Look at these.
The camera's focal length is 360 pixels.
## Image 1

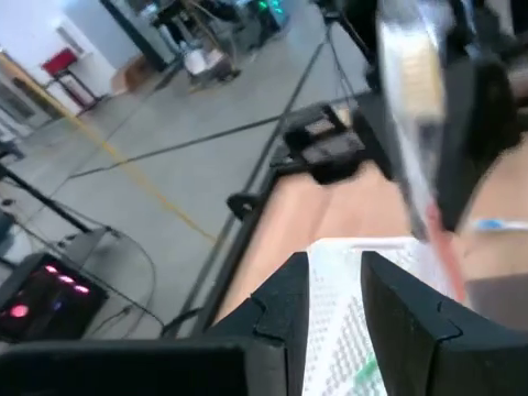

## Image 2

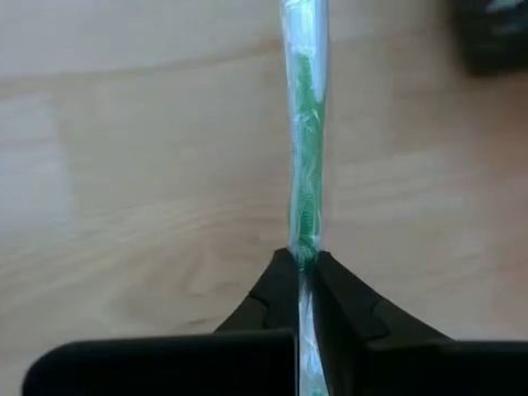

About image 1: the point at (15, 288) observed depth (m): 2.07
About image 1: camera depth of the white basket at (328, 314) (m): 0.40
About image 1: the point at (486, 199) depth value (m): 0.40
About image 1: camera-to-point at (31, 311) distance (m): 2.10
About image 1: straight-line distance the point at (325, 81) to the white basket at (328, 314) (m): 2.77
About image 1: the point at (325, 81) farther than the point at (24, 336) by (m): 0.84
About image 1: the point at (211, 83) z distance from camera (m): 4.55
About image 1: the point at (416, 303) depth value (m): 0.07
